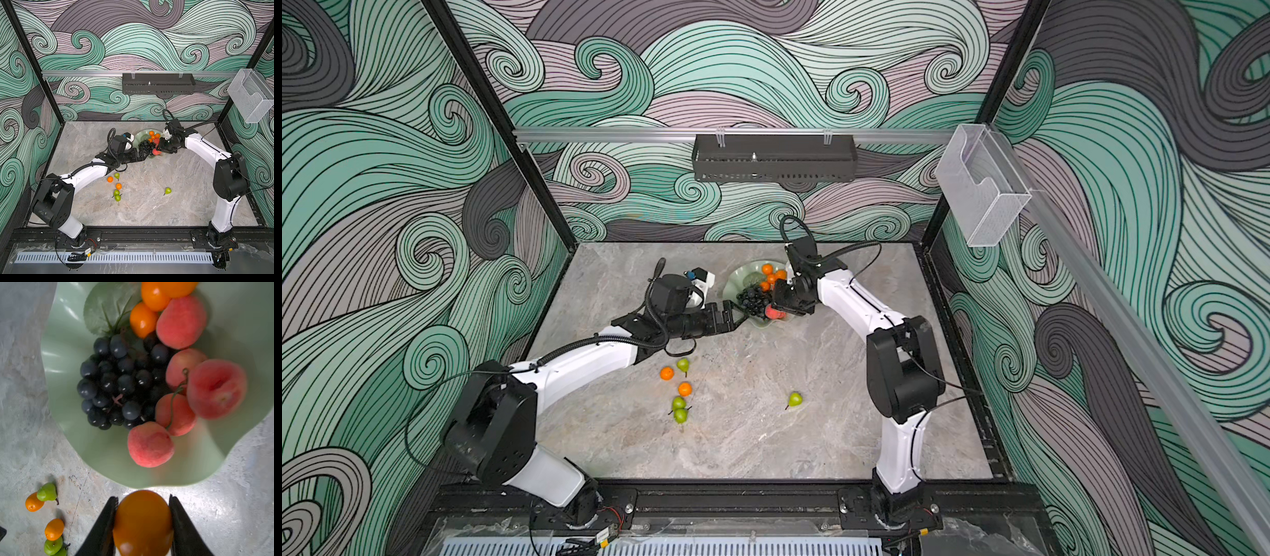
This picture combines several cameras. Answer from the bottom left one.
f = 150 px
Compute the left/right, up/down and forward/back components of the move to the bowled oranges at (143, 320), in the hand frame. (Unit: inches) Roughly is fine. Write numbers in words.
right: zero inches / up: four inches / forward: five inches

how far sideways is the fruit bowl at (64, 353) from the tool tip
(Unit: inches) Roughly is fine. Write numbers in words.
left: four inches

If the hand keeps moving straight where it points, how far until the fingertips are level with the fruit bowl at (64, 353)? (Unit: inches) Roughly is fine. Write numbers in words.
five inches

